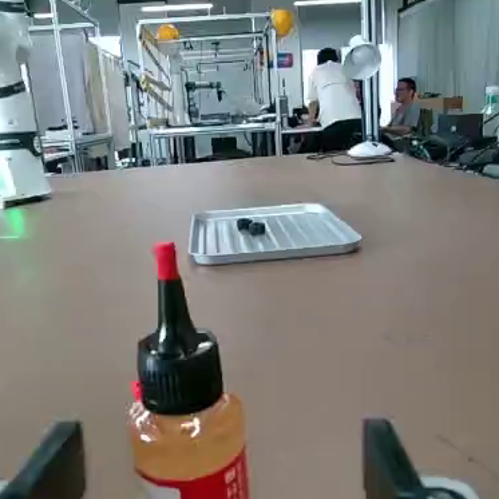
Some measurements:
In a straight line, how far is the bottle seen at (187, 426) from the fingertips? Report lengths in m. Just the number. 0.026
